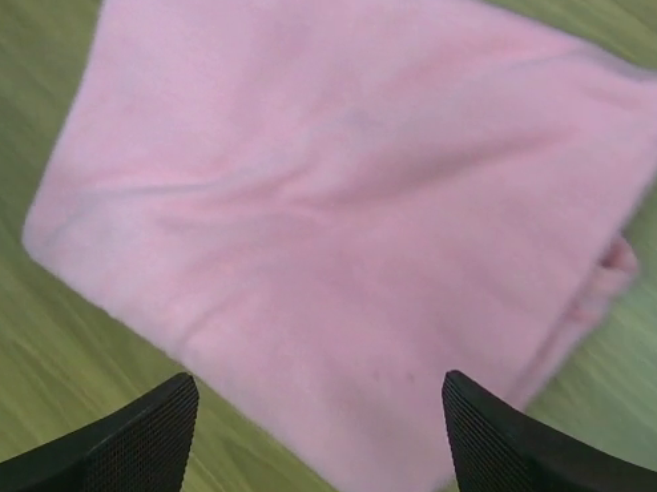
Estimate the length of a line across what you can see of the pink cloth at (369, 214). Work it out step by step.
Actual size ≈ 26.8 cm
Edge pixels: (85, 72), (593, 326)
Size in pixels = sqrt((593 - 85)^2 + (326 - 72)^2) = 568 px
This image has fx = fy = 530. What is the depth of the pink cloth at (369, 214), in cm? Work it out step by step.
Depth = focal length * actual size / size in pixels = 530 * 26.8 / 568 = 25.0 cm
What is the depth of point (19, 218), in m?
0.317
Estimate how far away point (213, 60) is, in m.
0.250
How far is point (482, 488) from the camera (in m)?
0.113
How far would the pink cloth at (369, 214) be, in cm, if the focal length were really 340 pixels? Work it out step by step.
Depth = focal length * actual size / size in pixels = 340 * 26.8 / 568 = 16.0 cm
